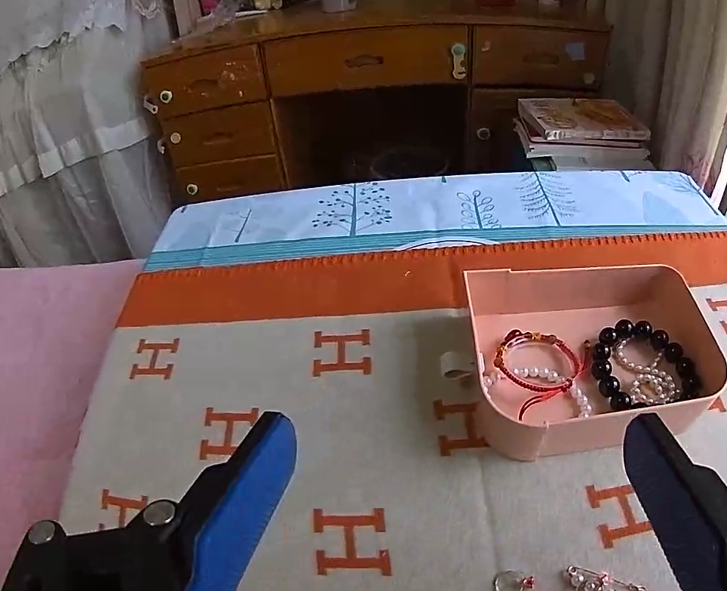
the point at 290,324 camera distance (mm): 390
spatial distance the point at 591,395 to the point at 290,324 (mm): 245
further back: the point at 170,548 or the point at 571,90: point at 571,90
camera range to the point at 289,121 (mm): 1198
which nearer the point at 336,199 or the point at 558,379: point at 558,379
